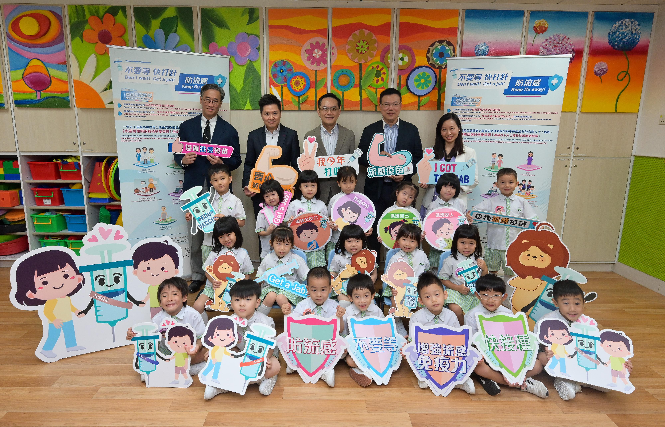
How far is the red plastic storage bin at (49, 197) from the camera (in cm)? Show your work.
Edges: (34, 196), (62, 196)
Real size ≈ 33.1 cm
Size in pixels = 62 - 34 = 28 px
Focal length ≈ 370 px
Distance = focal length × real size / size in pixels = 370 × 33.1 / 28 = 437.4 cm
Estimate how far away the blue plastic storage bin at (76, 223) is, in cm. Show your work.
Edges: (63, 215), (85, 215)
Real size ≈ 26.3 cm
Size in pixels = 85 - 63 = 22 px
Distance = focal length × real size / size in pixels = 370 × 26.3 / 22 = 442.3 cm
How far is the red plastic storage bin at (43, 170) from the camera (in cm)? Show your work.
Edges: (30, 170), (59, 170)
Real size ≈ 32.9 cm
Size in pixels = 59 - 30 = 29 px
Distance = focal length × real size / size in pixels = 370 × 32.9 / 29 = 419.8 cm
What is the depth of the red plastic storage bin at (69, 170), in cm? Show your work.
Edges: (59, 170), (81, 170)
Real size ≈ 24.5 cm
Size in pixels = 81 - 59 = 22 px
Distance = focal length × real size / size in pixels = 370 × 24.5 / 22 = 412.0 cm
